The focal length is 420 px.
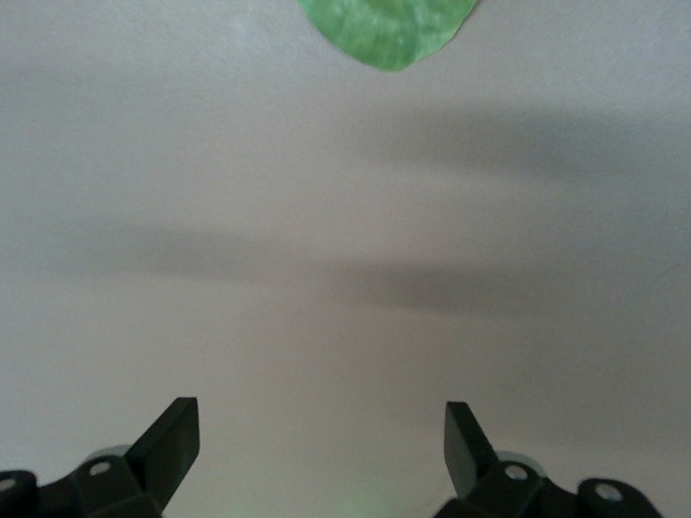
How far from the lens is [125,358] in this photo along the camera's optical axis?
0.344 meters

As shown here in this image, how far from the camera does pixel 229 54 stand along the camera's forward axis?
0.240 m

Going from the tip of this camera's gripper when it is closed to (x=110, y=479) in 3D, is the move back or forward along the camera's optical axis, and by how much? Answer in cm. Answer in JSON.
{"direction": "back", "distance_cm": 6.4}

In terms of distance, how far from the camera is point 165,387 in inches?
13.96

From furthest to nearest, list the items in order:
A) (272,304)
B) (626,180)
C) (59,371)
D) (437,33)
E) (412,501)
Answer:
1. (412,501)
2. (59,371)
3. (272,304)
4. (626,180)
5. (437,33)

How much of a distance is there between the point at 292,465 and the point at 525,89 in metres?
0.357

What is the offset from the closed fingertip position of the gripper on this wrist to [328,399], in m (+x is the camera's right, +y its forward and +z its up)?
(-0.006, 0.183, -0.051)

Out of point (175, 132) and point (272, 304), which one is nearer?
point (175, 132)

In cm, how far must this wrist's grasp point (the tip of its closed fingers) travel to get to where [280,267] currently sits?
15.1

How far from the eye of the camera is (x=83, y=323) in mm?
331

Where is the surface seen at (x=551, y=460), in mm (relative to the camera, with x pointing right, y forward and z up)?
(176, 360, -171)

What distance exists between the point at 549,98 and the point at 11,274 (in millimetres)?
394

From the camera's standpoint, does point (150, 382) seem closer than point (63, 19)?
No

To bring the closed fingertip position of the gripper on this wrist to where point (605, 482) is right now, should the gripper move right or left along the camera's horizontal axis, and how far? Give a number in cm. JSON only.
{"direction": "right", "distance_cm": 7.1}

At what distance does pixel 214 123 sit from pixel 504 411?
30.7 centimetres

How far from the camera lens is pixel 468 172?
260 millimetres

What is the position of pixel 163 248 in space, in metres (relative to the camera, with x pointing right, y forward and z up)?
(-0.132, 0.298, 0.011)

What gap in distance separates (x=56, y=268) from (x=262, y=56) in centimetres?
22.1

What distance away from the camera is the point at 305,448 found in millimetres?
374

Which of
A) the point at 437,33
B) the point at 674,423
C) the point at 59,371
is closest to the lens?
the point at 437,33

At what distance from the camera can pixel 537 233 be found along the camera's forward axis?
274mm

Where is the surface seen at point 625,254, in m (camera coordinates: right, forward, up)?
(0.184, 0.276, 0.006)

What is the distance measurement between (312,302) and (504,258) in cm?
13.9

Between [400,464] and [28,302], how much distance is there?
1.105ft

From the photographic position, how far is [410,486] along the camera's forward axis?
1.266ft

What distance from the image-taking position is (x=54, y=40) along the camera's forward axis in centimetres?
24.3

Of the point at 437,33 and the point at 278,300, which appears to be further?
the point at 278,300
